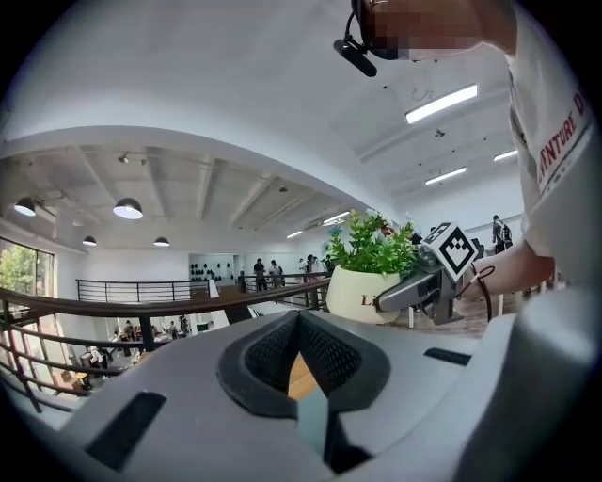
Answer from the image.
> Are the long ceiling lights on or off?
The long ceiling lights are on.
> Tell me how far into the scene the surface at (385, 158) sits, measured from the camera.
Approx. 3.01 metres.
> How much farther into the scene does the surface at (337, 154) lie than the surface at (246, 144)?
Approx. 1.16 metres.
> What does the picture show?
A fisheye view over a gripper shows a person beside a potted plant, in a large white room with railings and people in the background.
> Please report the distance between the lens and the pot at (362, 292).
Approx. 0.19 metres.
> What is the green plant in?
Pot
